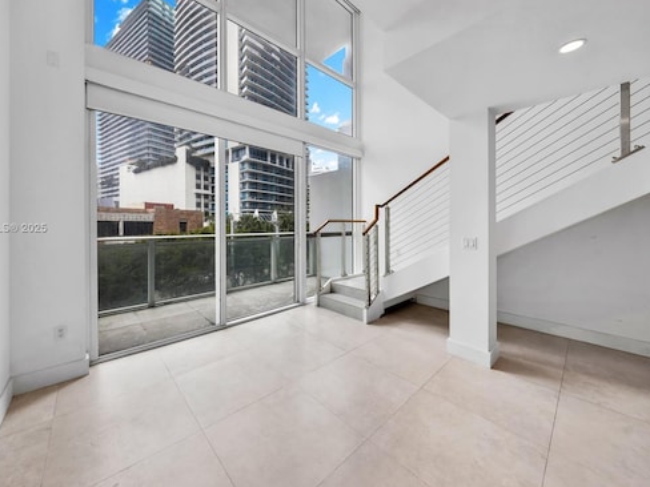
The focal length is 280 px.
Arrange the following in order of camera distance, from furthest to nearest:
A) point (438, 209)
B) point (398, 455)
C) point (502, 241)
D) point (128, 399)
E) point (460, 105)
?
point (438, 209), point (502, 241), point (460, 105), point (128, 399), point (398, 455)

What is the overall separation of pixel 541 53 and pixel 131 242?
393 centimetres

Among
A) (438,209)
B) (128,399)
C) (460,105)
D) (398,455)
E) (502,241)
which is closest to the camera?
(398,455)

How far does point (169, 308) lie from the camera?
367 centimetres

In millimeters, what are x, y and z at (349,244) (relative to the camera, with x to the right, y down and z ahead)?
(398, -14, 5209)

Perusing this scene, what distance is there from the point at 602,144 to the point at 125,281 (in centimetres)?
520

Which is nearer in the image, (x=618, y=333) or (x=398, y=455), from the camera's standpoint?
(x=398, y=455)

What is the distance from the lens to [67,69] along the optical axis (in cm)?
204

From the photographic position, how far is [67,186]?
2.09 m

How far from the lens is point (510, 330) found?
3.58 meters

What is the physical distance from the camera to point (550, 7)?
1431mm

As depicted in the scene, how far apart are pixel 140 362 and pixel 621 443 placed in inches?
136

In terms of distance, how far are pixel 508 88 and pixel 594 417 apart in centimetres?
237

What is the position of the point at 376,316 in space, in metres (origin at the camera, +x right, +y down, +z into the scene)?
(0.63, 0.92, 3.79)

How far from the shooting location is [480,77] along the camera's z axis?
208 cm

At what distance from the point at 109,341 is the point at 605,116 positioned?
552 cm

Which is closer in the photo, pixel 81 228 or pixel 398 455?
pixel 398 455

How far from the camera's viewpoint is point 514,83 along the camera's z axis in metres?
2.16

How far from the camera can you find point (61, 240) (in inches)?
82.4

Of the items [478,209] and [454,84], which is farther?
[478,209]

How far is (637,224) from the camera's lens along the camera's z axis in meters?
2.97

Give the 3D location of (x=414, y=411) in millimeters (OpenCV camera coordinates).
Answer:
(580, 1120, 2018)

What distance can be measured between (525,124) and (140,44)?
14.3 ft
